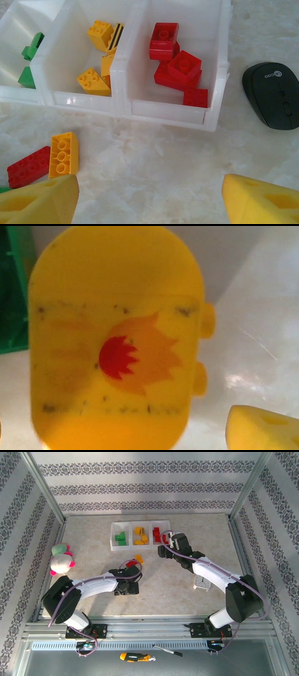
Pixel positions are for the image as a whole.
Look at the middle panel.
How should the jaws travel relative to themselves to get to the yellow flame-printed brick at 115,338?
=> right by 0.0 centimetres, up by 3.7 centimetres, back by 1.2 centimetres
